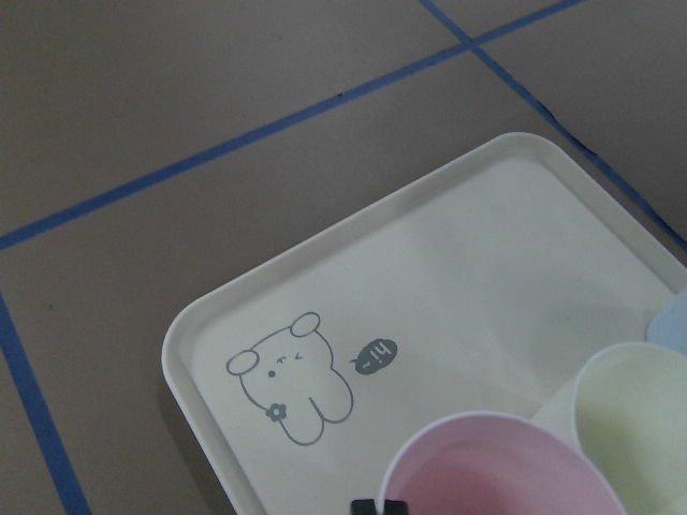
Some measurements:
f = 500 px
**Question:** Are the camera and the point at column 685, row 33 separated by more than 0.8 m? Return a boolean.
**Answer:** false

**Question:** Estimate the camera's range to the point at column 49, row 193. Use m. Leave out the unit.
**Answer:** 0.344

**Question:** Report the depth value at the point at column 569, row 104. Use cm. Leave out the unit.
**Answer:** 45.2

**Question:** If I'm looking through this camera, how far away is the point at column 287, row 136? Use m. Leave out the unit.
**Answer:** 0.395

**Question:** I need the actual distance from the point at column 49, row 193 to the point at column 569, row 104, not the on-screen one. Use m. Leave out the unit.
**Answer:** 0.432

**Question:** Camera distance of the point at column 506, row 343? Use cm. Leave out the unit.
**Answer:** 32.3

